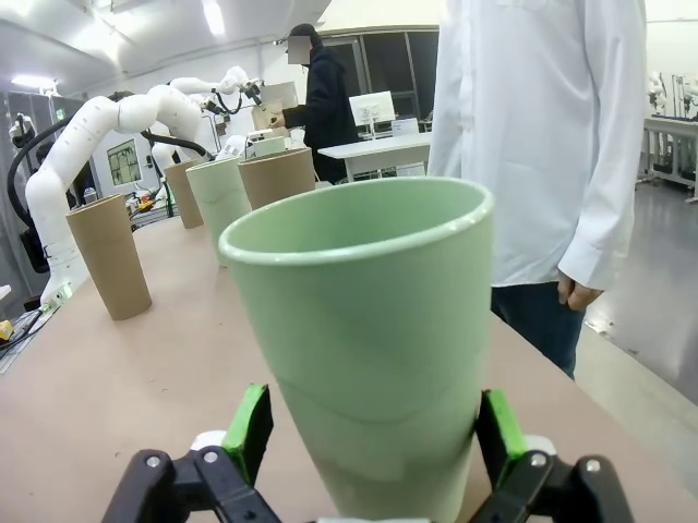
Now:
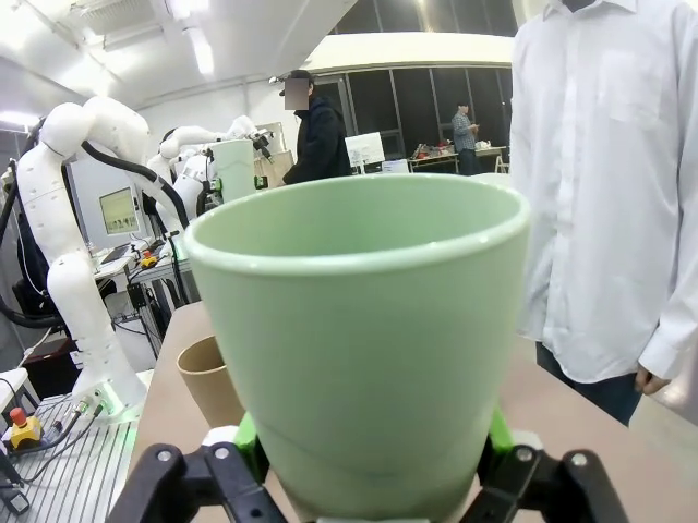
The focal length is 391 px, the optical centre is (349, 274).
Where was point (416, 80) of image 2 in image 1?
[430, 43]
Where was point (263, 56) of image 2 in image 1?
[274, 16]
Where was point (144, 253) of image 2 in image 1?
[144, 199]
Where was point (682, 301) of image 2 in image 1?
[598, 191]
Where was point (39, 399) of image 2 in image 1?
hidden
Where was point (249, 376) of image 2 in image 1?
on the gripper
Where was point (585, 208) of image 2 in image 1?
[481, 95]
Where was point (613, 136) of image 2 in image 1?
[502, 20]
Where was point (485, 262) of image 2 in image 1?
on the gripper
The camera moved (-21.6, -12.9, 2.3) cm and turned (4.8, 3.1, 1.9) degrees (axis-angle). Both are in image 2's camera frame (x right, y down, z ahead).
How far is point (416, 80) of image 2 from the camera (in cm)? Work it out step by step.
Match in image 1: (430, 43)
Lens distortion: too large to triangulate
Estimated depth: about 612.8 cm
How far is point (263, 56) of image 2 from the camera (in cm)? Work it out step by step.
Match in image 1: (274, 16)
Lens distortion: too large to triangulate
Estimated depth: about 458.8 cm
